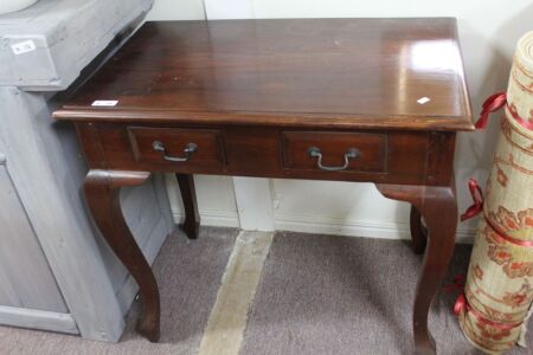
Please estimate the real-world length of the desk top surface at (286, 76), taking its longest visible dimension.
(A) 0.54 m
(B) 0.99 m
(B) 0.99 m
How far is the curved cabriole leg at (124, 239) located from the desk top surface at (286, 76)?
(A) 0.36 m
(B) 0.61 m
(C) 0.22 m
(B) 0.61 m
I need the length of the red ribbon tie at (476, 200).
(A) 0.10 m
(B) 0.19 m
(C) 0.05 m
(A) 0.10 m
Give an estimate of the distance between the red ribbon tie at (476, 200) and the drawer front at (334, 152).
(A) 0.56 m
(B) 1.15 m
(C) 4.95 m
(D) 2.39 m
(A) 0.56 m
